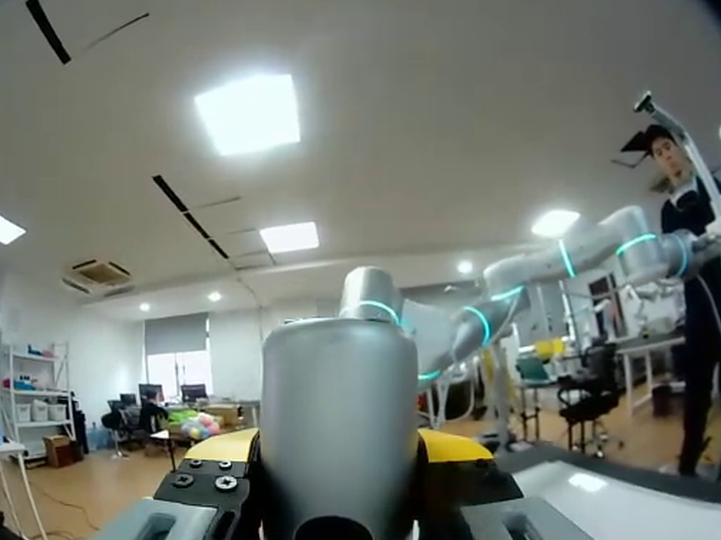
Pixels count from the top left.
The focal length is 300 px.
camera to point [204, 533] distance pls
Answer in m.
0.04 m
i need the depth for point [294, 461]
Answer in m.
0.07 m
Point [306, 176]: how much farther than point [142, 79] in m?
1.33 m
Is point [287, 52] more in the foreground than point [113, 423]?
Yes
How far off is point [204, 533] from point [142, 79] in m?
1.96 m
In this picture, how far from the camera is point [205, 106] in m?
1.42 m
